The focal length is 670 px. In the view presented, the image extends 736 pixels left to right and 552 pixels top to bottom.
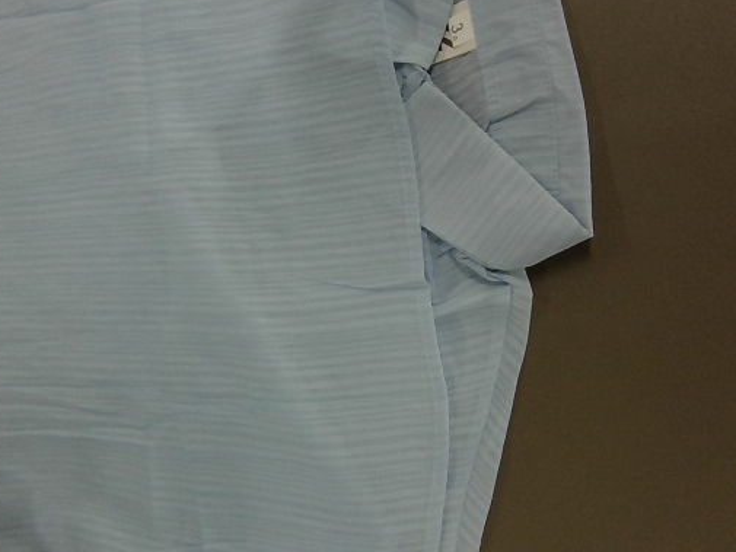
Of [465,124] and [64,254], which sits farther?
[64,254]

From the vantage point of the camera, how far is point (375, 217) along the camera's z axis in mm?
338

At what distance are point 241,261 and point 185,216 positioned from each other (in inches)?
1.73

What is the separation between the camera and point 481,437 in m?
0.324

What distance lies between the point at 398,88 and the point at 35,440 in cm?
30.9

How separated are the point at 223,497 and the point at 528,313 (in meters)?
0.194

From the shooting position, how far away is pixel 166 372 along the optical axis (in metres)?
0.385

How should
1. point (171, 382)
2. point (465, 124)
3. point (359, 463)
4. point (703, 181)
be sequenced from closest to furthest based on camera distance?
1. point (703, 181)
2. point (465, 124)
3. point (359, 463)
4. point (171, 382)

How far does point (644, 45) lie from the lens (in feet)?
0.971

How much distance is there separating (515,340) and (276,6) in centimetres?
21.3

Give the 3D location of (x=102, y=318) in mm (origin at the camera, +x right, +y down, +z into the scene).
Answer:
(-159, 25, 401)

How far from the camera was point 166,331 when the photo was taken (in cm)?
38.5

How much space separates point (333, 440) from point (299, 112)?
17.2 cm

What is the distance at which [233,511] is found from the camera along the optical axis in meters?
0.370

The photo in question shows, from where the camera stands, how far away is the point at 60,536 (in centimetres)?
41.2

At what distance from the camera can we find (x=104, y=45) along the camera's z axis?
39.4 centimetres

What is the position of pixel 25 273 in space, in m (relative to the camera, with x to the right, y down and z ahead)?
(-0.216, -0.002, 0.421)

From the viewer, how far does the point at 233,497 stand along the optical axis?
1.215 feet

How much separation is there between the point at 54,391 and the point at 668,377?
0.345 meters

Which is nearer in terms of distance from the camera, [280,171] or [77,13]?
[280,171]

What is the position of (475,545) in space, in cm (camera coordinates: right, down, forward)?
(5.1, 12.8, 32.7)

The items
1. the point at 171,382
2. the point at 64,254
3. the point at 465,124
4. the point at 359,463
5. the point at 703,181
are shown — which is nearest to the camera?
the point at 703,181

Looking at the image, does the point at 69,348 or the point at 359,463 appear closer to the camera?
the point at 359,463
